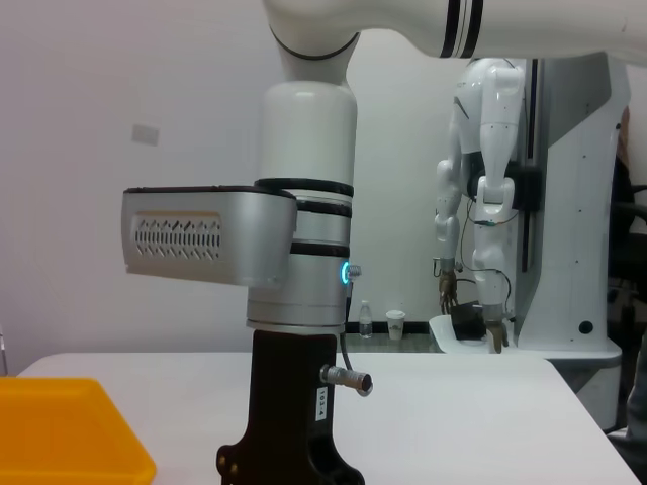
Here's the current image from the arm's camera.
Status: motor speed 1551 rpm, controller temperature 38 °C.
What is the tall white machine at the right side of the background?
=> A robot with jointed arms
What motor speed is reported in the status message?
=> The reported motor speed is 1551 rpm.
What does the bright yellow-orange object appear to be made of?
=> Plastic
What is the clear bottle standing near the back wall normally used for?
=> Holding drinking water
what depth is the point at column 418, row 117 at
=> Around 264 cm
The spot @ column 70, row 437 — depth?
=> Around 39 cm
